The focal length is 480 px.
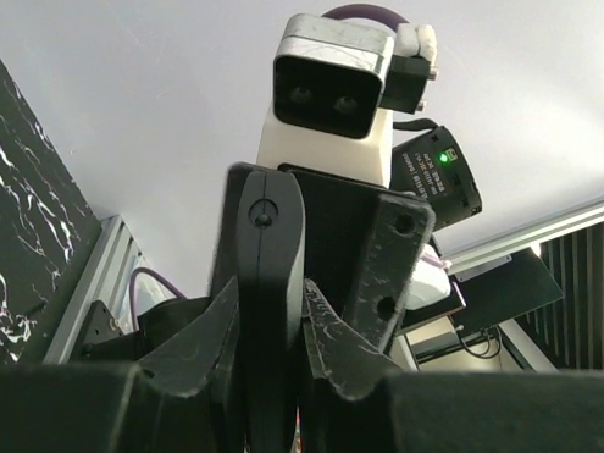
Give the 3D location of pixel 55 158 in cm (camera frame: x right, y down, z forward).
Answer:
(-31.8, -8.8, 59.5)

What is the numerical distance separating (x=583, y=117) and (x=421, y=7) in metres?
0.338

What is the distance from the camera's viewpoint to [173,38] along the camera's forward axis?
62.9cm

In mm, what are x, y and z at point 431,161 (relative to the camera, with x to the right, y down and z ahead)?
(71, -36, 267)

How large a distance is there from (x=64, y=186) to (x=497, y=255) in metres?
0.715

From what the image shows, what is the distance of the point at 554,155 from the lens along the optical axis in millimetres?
810

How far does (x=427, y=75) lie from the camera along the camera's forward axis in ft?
0.592

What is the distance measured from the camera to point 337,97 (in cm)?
18.4

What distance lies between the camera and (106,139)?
2.214 feet

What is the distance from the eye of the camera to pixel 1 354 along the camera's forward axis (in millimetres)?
377

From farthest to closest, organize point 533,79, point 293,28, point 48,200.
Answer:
point 533,79 → point 48,200 → point 293,28

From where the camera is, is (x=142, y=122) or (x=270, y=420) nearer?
(x=270, y=420)

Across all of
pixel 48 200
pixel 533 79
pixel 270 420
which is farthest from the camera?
pixel 533 79

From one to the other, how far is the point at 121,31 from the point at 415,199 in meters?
0.564

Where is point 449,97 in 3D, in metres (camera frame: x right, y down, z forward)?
(0.223, -0.196, 0.731)

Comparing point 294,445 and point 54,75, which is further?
point 54,75

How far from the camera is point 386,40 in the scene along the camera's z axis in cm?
17.6

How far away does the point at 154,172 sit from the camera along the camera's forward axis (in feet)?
2.341

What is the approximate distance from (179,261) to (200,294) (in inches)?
3.07

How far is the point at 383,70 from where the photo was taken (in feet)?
0.567

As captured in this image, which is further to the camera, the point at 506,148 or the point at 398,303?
the point at 506,148

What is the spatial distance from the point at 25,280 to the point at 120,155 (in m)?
0.293
